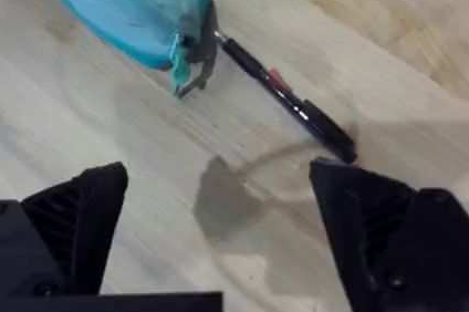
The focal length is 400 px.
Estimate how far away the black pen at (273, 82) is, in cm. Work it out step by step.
Actual span ≈ 14.1 cm
Edge pixels: (216, 30), (356, 159)
Span in pixels = √((356 − 216)² + (159 − 30)²) = 190 px
Distance from the camera = focal length × actual span / span in pixels = 400 × 14.1 / 190 = 29.7 cm
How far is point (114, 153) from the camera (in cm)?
34.2
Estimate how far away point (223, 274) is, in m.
0.318
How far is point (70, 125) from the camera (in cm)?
35.3
